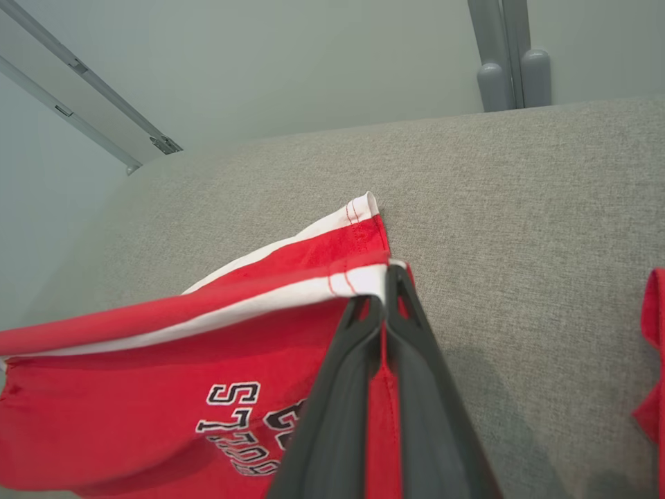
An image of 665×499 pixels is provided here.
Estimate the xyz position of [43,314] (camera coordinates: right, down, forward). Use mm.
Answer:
(-355, 81, 449)

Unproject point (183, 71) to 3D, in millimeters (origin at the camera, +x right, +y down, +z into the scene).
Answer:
(-291, -352, 697)

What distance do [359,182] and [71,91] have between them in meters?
0.853

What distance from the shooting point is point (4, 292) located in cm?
73.2

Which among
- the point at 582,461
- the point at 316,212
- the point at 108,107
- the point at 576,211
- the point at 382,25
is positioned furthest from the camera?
the point at 108,107

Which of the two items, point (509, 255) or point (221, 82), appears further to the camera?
point (221, 82)

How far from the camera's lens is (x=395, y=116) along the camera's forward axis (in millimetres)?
593

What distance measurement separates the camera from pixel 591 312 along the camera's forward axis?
14.5 centimetres

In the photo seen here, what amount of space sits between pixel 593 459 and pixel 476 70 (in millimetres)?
496

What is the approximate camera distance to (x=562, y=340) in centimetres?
14.6

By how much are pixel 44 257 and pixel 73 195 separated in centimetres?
14.7

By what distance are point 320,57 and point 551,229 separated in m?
0.502

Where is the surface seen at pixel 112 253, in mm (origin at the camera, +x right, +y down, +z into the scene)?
(-259, 4, 431)

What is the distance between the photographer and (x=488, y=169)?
0.219 metres

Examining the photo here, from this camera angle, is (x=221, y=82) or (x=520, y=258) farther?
(x=221, y=82)

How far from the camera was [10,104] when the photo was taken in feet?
2.368

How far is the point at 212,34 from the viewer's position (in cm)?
59.1

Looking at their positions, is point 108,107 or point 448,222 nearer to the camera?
point 448,222

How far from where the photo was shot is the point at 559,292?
6.16 inches

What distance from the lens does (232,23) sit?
559 mm

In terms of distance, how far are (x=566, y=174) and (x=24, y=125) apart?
0.972 m

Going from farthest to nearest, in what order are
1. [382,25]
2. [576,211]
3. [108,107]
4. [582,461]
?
[108,107], [382,25], [576,211], [582,461]

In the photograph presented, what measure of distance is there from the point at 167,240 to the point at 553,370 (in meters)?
0.359
